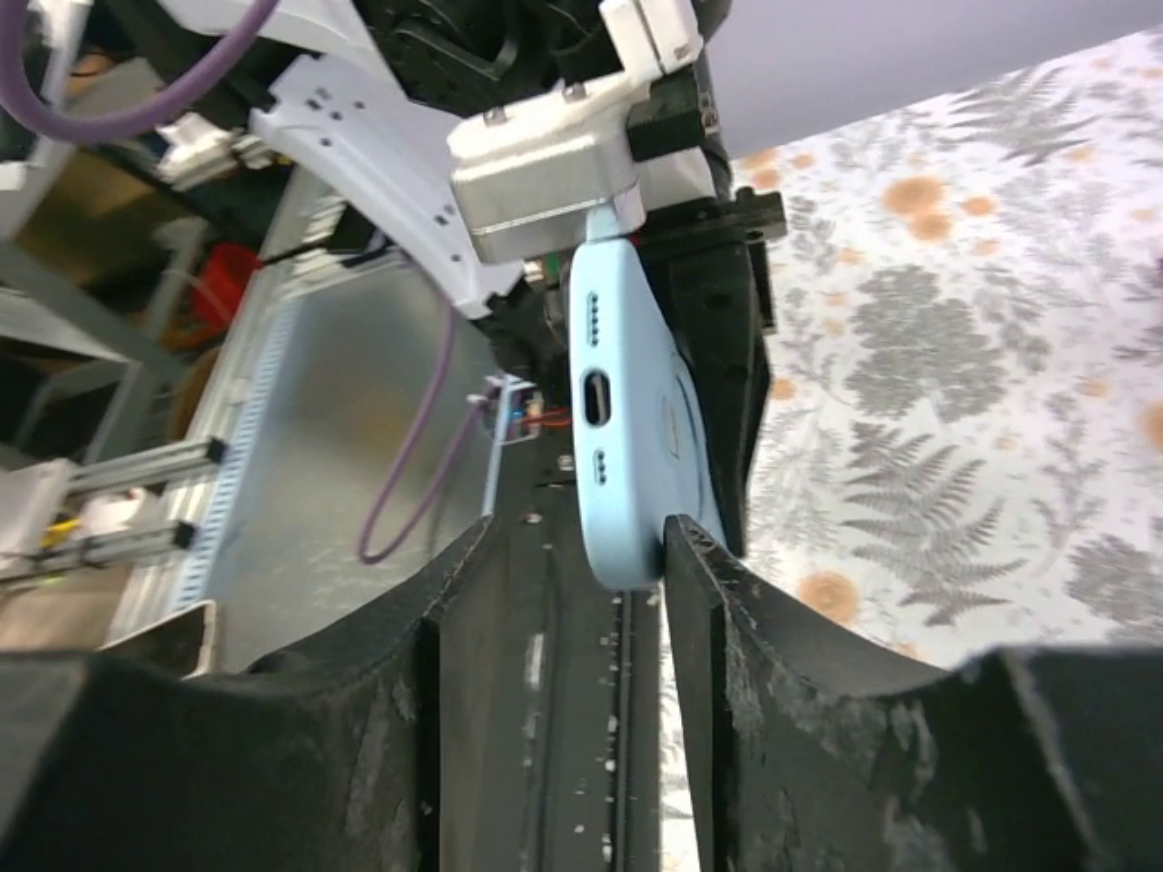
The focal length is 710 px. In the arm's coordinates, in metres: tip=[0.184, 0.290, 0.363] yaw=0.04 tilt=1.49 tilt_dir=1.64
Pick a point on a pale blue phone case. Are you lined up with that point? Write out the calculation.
Pale blue phone case: pixel (640, 455)
Where the gripper would land if lowered vertically: (818, 792)
Error right in the picture: about 0.017 m (measured parallel to the ground, though from here the point appears left of the landing spot)
Error up in the picture: about 0.010 m
Picture right, in the arm's axes = (cos(yaw), sin(yaw)) = (cos(0.04), sin(0.04)) = (0.999, 0.040)
Picture up, in the arm's axes = (-sin(yaw), cos(yaw)) = (-0.040, 0.999)
Move = error right * picture right + error up * picture up = 0.017 * (0.999, 0.040) + 0.010 * (-0.040, 0.999) = (0.017, 0.011) m
Goal = tip + move = (0.184, 0.290) + (0.017, 0.011) = (0.201, 0.301) m
Distance to move = sqrt(0.017^2 + 0.011^2) = 0.02025 m
Lined up (within 0.02 m)? 0.02025 >= 0.02, so no
